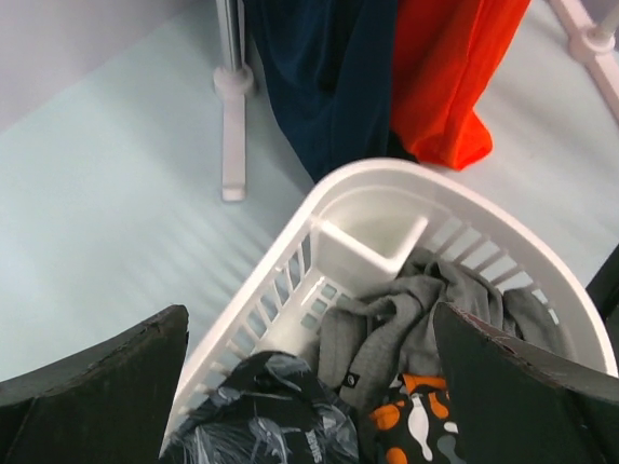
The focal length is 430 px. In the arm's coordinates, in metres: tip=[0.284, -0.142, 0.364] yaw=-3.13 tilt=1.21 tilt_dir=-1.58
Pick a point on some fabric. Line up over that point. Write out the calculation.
Fabric: at (271, 441)
Going straight down, the gripper lands at: (299, 366)
Offset right in the picture ≈ -0.023 m
Offset up in the picture ≈ -0.062 m
Picture right, in the arm's axes = (cos(yaw), sin(yaw)) = (cos(-3.13), sin(-3.13)) = (-1.000, -0.012)
Picture up, in the arm's axes = (-sin(yaw), cos(yaw)) = (0.012, -1.000)
Move = offset right × picture right + offset up × picture up = -0.023 × (-1.000, -0.012) + (-0.062) × (0.012, -1.000) = (0.022, 0.062) m
Goal = tip + move = (0.284, -0.142) + (0.022, 0.062) = (0.306, -0.080) m
Distance to move = √(0.022² + 0.062²) = 0.066 m
Already lined up (within 0.02 m)? 0.066 ≥ 0.02, so no
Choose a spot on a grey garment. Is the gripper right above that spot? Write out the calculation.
Grey garment: at (377, 337)
Going straight down, the gripper lands at: (299, 366)
Offset right in the picture ≈ 0.078 m
Offset up in the picture ≈ 0.030 m
Picture right, in the arm's axes = (cos(yaw), sin(yaw)) = (cos(-3.13), sin(-3.13)) = (-1.000, -0.012)
Picture up, in the arm's axes = (-sin(yaw), cos(yaw)) = (0.012, -1.000)
Move = offset right × picture right + offset up × picture up = 0.078 × (-1.000, -0.012) + 0.030 × (0.012, -1.000) = (-0.078, -0.031) m
Goal = tip + move = (0.284, -0.142) + (-0.078, -0.031) = (0.206, -0.173) m
Distance to move = √((-0.078)² + (-0.031)²) = 0.084 m
Lined up (within 0.02 m)? 0.084 ≥ 0.02, so no
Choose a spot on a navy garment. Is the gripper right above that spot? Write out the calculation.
Navy garment: at (336, 123)
Going straight down, the gripper lands at: (299, 366)
Offset right in the picture ≈ 0.030 m
Offset up in the picture ≈ 0.197 m
Picture right, in the arm's axes = (cos(yaw), sin(yaw)) = (cos(-3.13), sin(-3.13)) = (-1.000, -0.012)
Picture up, in the arm's axes = (-sin(yaw), cos(yaw)) = (0.012, -1.000)
Move = offset right × picture right + offset up × picture up = 0.030 × (-1.000, -0.012) + 0.197 × (0.012, -1.000) = (-0.028, -0.197) m
Goal = tip + move = (0.284, -0.142) + (-0.028, -0.197) = (0.256, -0.339) m
Distance to move = √((-0.028)² + (-0.197)²) = 0.199 m
Lined up (within 0.02 m)? 0.199 ≥ 0.02, so no
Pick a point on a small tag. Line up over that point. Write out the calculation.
Small tag: at (350, 382)
Going straight down, the gripper lands at: (299, 366)
Offset right in the picture ≈ 0.055 m
Offset up in the picture ≈ -0.013 m
Picture right, in the arm's axes = (cos(yaw), sin(yaw)) = (cos(-3.13), sin(-3.13)) = (-1.000, -0.012)
Picture up, in the arm's axes = (-sin(yaw), cos(yaw)) = (0.012, -1.000)
Move = offset right × picture right + offset up × picture up = 0.055 × (-1.000, -0.012) + (-0.013) × (0.012, -1.000) = (-0.055, 0.012) m
Goal = tip + move = (0.284, -0.142) + (-0.055, 0.012) = (0.229, -0.130) m
Distance to move = √((-0.055)² + 0.012²) = 0.056 m
Already lined up (within 0.02 m)? 0.056 ≥ 0.02, so no
